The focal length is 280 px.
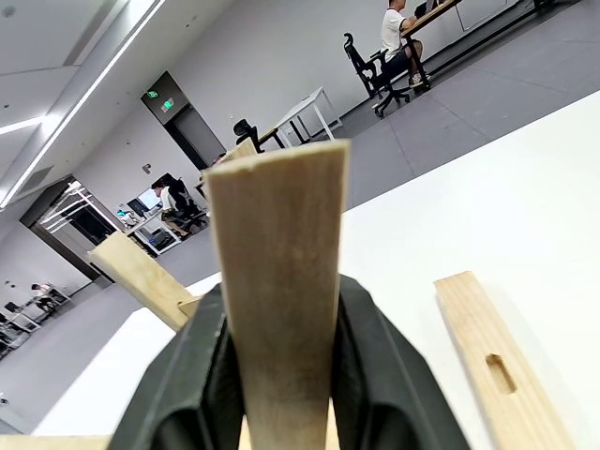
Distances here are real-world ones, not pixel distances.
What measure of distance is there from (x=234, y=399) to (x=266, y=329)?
1.9cm

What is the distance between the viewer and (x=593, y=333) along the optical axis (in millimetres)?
195

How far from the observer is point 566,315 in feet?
0.70

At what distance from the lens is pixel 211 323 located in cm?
6.4

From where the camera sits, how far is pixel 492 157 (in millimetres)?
404

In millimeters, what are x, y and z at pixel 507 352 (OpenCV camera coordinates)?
(153, 76, 205)

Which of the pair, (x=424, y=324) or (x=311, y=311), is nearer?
(x=311, y=311)

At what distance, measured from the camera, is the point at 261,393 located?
0.07 meters

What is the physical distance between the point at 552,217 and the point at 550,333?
0.444ft

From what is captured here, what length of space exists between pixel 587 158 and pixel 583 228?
112 mm

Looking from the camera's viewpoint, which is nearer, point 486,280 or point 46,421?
point 486,280

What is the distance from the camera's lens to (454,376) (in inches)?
8.94

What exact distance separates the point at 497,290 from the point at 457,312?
48 mm

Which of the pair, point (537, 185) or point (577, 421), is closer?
point (577, 421)

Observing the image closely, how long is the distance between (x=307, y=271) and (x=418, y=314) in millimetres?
270

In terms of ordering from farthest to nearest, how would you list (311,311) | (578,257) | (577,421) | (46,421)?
(46,421), (578,257), (577,421), (311,311)

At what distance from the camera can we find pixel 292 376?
0.226 ft

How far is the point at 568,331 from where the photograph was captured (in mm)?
205

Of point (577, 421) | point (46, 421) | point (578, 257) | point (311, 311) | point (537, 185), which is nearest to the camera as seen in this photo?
point (311, 311)

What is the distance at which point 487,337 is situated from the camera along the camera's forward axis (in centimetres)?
22.2

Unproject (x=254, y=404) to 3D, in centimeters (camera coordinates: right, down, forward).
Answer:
(-1.1, 4.0, 7.3)

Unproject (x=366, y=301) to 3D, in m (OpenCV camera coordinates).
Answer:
(0.017, 0.013, 0.069)

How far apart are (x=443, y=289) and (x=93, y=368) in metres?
0.85
